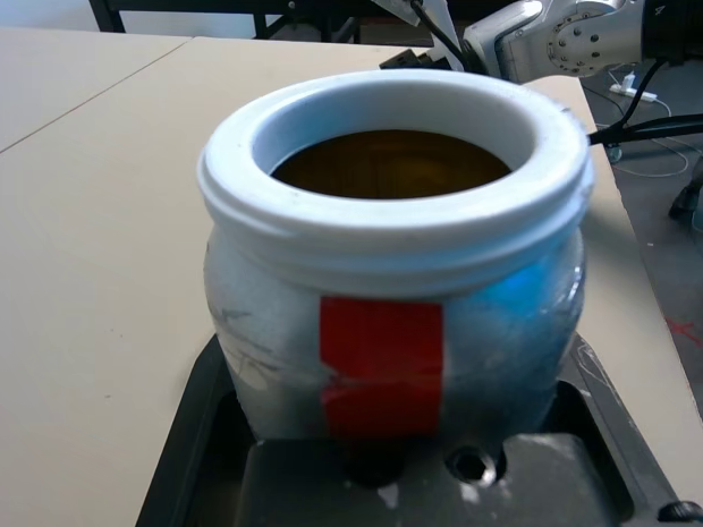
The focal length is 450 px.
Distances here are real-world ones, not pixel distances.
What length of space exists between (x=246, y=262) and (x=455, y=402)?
3.5 centimetres

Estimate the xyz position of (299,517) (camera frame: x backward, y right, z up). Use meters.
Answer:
(-0.054, -0.006, -0.031)

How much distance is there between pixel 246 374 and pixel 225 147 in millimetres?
35

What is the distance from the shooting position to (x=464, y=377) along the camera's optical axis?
0.198 feet

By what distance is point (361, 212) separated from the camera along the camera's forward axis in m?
0.052

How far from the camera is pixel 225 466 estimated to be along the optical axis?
0.079 meters

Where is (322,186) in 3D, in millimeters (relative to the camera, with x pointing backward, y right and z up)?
(-90, -6, 16)

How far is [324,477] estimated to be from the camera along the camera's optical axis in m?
0.058

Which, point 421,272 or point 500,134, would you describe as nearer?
point 421,272

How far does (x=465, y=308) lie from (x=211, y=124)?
0.502 metres

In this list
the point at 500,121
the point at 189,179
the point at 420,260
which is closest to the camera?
the point at 420,260

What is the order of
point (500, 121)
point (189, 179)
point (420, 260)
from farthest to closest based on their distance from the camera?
point (189, 179) > point (500, 121) > point (420, 260)

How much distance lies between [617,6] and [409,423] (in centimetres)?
37.5

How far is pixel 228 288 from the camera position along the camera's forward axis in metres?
0.066

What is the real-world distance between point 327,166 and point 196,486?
0.061m

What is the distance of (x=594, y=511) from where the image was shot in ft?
0.177

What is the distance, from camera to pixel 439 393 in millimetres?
61

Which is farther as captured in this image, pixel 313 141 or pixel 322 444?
pixel 313 141

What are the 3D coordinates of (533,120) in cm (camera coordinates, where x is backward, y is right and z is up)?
(-6.8, 2.8, 2.2)

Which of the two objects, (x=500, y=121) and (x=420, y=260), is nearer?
(x=420, y=260)

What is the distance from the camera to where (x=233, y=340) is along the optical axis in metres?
0.068

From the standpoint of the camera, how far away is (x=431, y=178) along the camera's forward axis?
0.293ft
